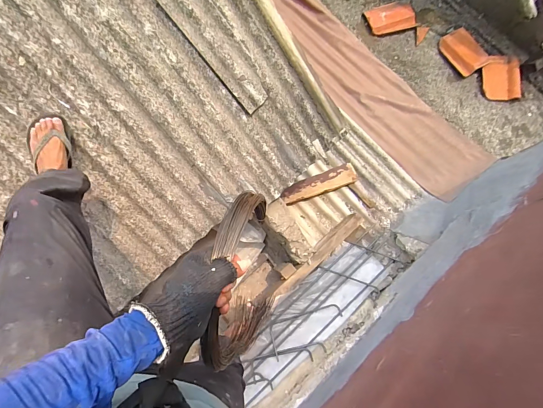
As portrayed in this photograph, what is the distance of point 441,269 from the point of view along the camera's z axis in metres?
1.03

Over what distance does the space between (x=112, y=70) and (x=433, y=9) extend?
1954 millimetres

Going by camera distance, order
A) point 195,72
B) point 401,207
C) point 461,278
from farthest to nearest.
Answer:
point 401,207, point 195,72, point 461,278

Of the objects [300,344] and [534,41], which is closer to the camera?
[300,344]

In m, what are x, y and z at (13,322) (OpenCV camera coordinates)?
(-0.351, 0.161, 0.396)

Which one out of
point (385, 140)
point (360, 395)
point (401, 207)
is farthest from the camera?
point (385, 140)

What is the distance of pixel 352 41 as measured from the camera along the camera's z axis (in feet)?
5.88

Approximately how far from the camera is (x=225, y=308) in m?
0.37

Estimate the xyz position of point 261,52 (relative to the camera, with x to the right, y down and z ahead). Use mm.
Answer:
(-36, -534, 1036)

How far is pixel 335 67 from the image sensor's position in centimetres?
172.8

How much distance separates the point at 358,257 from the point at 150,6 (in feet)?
4.12

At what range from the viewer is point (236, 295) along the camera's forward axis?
154.7 cm

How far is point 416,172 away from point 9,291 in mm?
1668

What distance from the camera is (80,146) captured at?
912mm

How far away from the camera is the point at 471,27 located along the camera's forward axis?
1.77 meters

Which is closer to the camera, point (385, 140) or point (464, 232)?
point (464, 232)

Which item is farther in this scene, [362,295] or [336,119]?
[362,295]

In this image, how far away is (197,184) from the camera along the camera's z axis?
1.05 meters

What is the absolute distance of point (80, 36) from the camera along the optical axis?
2.799 feet

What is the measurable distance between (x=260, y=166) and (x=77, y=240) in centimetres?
70.2

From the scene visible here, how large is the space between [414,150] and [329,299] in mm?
935

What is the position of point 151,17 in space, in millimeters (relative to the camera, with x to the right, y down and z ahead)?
(-373, -577, 911)

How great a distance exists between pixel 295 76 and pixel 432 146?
0.94m
